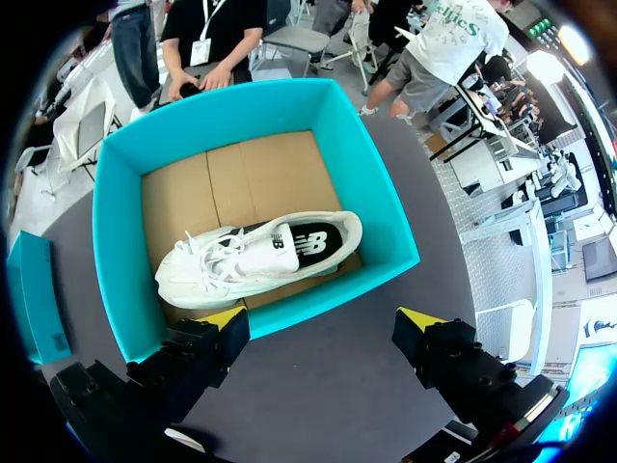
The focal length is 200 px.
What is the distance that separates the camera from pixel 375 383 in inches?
12.66

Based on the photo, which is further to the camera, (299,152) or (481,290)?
(481,290)

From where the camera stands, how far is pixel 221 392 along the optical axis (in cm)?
24.1

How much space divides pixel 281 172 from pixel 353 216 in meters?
0.18

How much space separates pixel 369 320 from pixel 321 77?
198.4 cm

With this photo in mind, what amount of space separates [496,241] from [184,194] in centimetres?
280.3

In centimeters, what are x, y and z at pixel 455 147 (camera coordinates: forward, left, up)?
(151.4, -128.6, 87.3)

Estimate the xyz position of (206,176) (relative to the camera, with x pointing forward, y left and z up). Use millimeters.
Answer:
(297, 198, 105)

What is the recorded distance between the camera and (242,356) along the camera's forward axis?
26.9 centimetres

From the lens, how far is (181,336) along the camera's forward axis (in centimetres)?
6.1

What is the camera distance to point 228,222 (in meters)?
0.30

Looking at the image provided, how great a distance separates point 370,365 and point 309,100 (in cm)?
48.7

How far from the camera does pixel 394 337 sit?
106 mm

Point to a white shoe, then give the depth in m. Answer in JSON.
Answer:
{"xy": [255, 255], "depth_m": 0.212}

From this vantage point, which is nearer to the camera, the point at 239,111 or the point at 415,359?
the point at 415,359

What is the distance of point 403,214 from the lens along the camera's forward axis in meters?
0.23

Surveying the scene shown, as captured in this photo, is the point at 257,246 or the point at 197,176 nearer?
the point at 257,246

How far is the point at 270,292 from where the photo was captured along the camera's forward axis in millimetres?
300
